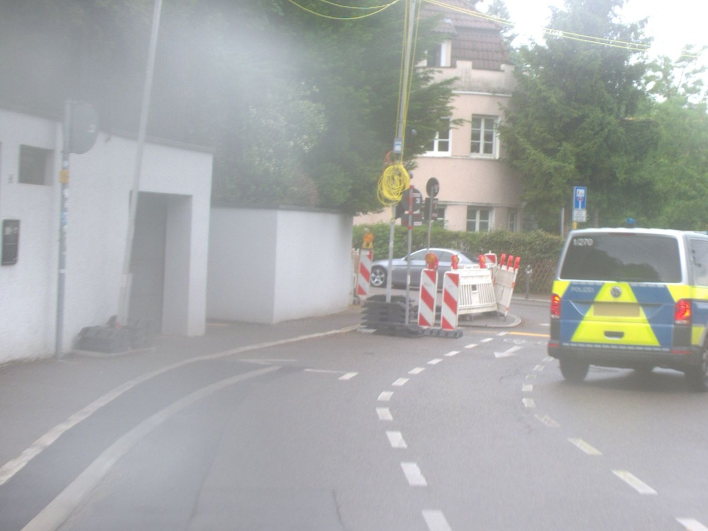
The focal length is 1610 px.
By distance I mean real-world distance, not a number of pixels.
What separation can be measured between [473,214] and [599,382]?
120ft

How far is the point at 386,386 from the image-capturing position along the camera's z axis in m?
17.9

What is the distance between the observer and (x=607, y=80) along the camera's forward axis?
53793 mm

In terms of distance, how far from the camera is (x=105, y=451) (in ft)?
37.1

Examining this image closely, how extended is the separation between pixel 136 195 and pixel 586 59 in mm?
34889

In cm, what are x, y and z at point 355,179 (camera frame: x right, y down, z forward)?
(3, -165, 3107)

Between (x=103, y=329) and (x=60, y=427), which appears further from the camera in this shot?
(x=103, y=329)

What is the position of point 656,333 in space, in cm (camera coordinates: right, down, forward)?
(352, 79, 1875)

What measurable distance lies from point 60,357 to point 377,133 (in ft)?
48.7

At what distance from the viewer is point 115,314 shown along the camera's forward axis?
20473 millimetres

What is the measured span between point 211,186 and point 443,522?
15.3 meters

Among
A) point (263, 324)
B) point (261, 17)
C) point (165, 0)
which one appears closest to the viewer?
point (165, 0)

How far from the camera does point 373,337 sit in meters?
26.9

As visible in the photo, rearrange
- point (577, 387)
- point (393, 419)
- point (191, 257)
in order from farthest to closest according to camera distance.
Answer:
point (191, 257), point (577, 387), point (393, 419)

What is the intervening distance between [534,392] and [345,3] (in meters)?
15.2

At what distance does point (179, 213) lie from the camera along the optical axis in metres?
23.8

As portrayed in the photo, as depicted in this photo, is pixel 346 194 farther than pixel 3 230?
Yes

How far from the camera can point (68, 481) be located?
32.9 feet

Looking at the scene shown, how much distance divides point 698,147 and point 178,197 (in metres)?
50.0

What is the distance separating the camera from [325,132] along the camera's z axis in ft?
95.8

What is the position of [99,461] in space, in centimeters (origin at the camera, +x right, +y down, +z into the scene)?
(-170, 129, 1074)

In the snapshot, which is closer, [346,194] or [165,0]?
[165,0]

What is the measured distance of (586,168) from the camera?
53376 millimetres
